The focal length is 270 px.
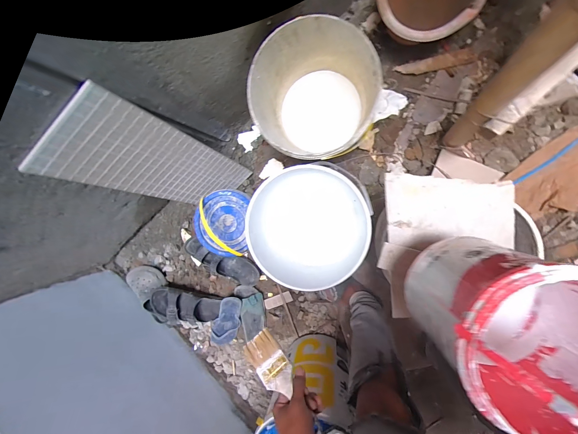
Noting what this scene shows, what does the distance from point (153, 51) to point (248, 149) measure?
526 millimetres

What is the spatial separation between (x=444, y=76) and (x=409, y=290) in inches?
30.70

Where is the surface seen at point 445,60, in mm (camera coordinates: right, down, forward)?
(503, -501, 873)

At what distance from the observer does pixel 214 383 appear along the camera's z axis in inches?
39.85

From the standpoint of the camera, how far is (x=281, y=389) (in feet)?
1.592

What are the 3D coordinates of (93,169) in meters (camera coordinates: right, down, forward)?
(-0.378, -0.092, 0.528)

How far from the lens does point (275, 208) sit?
702 mm

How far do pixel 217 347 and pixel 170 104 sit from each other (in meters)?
0.926

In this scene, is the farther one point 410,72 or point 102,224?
point 410,72

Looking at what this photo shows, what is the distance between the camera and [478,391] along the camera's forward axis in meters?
0.280

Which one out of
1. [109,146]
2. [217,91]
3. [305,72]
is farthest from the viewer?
[305,72]

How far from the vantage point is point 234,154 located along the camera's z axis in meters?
0.979

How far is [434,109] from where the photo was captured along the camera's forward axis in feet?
2.956

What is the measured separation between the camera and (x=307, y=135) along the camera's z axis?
3.144 ft

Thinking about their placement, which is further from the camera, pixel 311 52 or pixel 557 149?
pixel 557 149

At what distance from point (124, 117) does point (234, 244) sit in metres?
0.468

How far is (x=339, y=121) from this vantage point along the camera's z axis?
0.949 meters

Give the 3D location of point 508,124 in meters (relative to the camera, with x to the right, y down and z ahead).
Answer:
(0.453, -0.192, 0.562)

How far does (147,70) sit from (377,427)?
0.737 metres

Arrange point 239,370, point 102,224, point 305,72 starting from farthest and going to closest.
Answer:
point 239,370
point 305,72
point 102,224

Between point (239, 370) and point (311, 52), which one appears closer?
point (311, 52)

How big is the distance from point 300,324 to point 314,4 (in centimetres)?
103.3

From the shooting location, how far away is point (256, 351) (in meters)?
0.519
